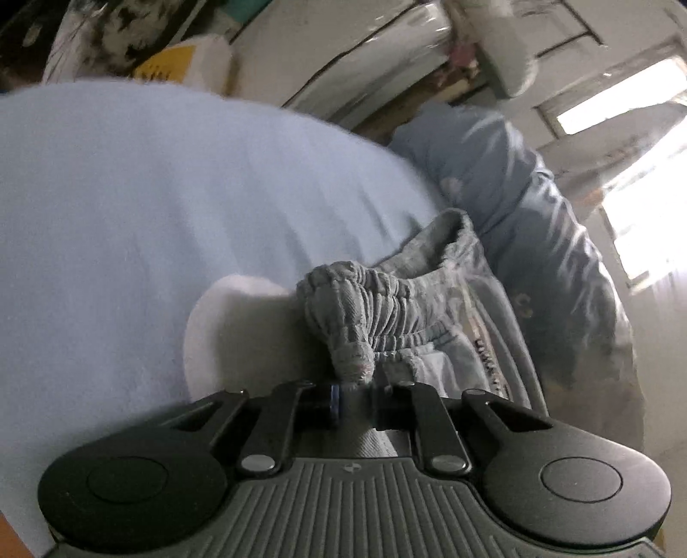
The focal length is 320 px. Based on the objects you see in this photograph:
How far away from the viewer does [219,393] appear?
8.7 centimetres

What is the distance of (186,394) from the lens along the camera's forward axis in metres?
0.093

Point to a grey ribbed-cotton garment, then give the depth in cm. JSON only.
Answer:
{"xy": [344, 309], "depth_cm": 13.3}

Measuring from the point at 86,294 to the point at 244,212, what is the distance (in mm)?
93

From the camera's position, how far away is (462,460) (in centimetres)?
6.1

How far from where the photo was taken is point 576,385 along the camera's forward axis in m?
0.581

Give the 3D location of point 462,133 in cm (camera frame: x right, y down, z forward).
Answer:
(22.0, -32.7, 57.7)

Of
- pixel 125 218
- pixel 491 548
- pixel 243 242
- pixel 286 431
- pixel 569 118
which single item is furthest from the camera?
pixel 569 118

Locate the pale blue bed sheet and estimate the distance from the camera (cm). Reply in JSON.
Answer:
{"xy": [150, 206], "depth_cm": 11.0}

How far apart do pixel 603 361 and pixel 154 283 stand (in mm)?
827

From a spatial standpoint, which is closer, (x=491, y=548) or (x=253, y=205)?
(x=491, y=548)

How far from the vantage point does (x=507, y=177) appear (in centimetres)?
56.0

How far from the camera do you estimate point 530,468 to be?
0.054 meters

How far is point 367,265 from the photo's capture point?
0.232 metres

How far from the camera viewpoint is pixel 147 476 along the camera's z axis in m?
0.048

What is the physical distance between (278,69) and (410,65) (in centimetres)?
32.2

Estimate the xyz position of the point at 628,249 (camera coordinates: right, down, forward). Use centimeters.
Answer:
(120.3, -19.0, 102.1)

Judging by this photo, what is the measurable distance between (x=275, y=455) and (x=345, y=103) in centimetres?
82.2

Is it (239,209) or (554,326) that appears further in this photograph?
(554,326)
